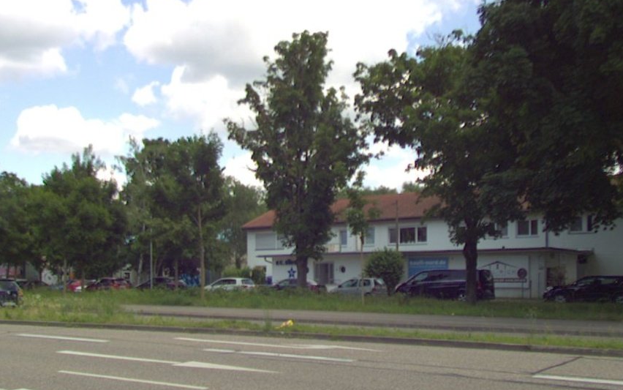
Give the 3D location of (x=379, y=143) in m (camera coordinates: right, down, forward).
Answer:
(3.38, -2.48, 37.85)

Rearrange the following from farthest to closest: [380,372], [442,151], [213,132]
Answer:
[213,132]
[442,151]
[380,372]

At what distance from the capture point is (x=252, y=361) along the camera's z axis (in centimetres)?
1170

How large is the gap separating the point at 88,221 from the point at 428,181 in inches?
753

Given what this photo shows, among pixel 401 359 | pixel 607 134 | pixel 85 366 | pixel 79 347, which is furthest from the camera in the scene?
pixel 607 134

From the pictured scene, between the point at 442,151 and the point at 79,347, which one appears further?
the point at 442,151

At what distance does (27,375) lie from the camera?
1032 cm

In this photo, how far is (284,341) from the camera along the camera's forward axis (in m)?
15.2

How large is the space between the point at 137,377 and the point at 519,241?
48.9 metres

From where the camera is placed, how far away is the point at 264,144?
4148 centimetres

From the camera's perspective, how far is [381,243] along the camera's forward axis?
62490 millimetres

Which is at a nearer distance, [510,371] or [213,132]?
[510,371]

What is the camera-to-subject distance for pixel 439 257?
50.2m

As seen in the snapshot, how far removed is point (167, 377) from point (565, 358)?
647 cm

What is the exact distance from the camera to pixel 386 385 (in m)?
9.01

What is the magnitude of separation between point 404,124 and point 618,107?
40.4ft

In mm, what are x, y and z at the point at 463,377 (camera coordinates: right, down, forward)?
(2042, 2398, 9859)

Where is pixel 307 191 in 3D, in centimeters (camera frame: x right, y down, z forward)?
(-26, -15, 3829)

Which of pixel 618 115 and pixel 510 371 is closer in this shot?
pixel 510 371

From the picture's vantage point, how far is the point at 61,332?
17866 mm

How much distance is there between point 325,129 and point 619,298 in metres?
15.7

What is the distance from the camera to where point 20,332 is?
1829cm

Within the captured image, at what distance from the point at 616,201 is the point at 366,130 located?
16584 mm
